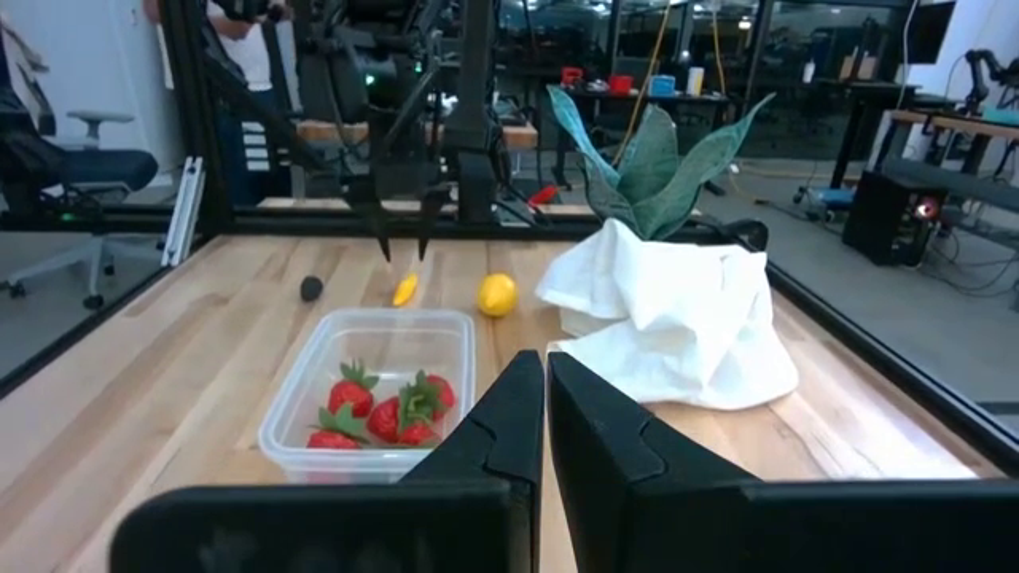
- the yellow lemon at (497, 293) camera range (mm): 514
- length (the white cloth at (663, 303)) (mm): 212
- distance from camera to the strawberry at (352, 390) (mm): 355
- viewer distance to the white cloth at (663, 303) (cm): 41.6
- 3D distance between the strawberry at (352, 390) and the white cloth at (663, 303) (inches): 9.7
